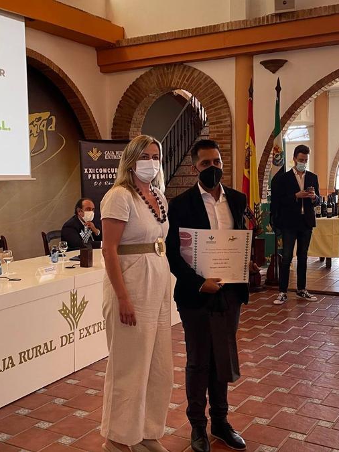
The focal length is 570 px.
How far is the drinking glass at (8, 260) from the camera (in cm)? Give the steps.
Endpoints: (6, 250), (9, 273)
True span ≈ 17.6 cm
Span in pixels = √((9 − 6)² + (273 − 250)²) = 23 px
Distance = focal length × true span / span in pixels = 570 × 17.6 / 23 = 436.2 cm
